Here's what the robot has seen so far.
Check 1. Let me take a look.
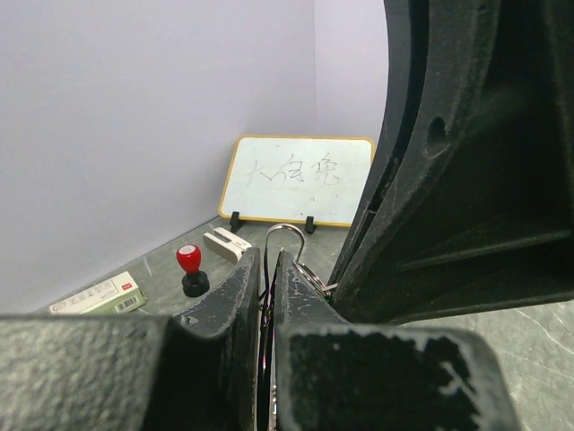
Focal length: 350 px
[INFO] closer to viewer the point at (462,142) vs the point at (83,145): The point at (462,142).
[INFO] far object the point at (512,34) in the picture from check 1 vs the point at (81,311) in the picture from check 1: The point at (81,311) in the picture from check 1.
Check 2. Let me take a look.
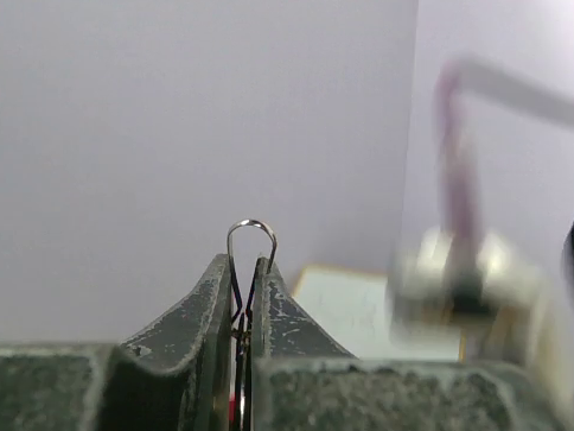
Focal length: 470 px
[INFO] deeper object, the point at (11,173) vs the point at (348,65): The point at (348,65).
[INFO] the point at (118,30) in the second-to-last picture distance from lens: 53.4 centimetres.
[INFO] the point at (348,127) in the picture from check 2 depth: 88.1 centimetres.
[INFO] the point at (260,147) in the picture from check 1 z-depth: 76.5 centimetres.
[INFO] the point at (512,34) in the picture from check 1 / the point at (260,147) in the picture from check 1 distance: 71.5 centimetres.
